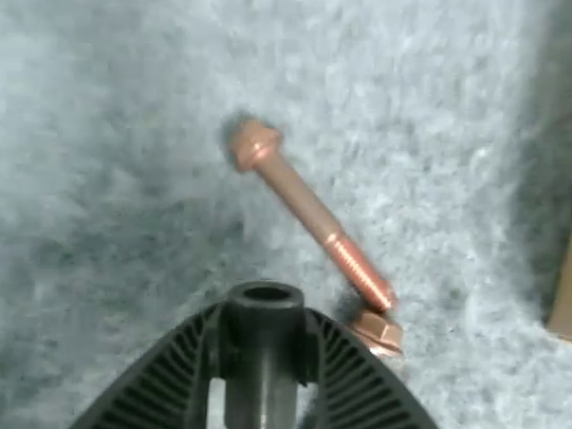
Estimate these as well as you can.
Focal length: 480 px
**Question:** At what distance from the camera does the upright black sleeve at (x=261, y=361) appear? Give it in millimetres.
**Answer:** 115

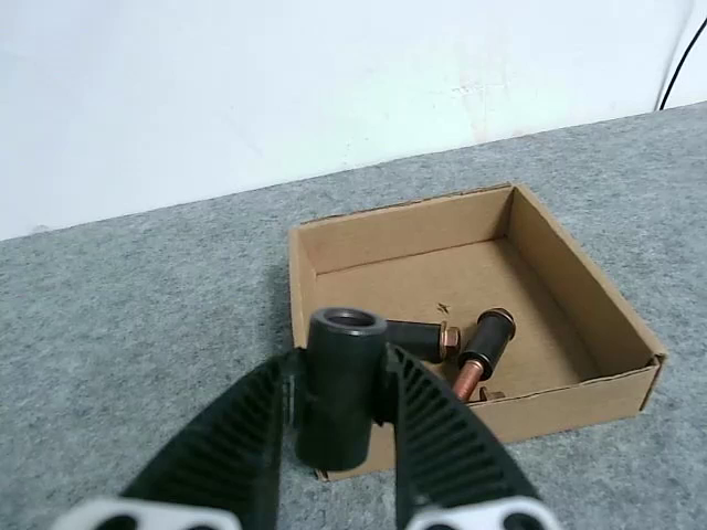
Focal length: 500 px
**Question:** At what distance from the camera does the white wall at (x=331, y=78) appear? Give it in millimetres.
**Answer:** 416

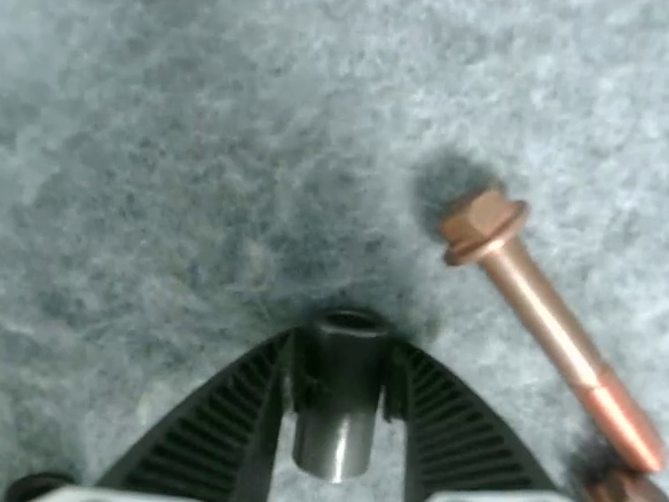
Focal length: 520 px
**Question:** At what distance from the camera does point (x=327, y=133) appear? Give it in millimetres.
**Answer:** 99

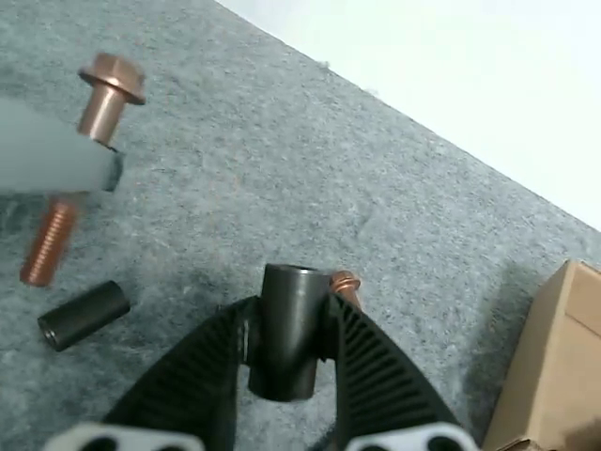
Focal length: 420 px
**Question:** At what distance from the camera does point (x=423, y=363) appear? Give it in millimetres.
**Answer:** 240

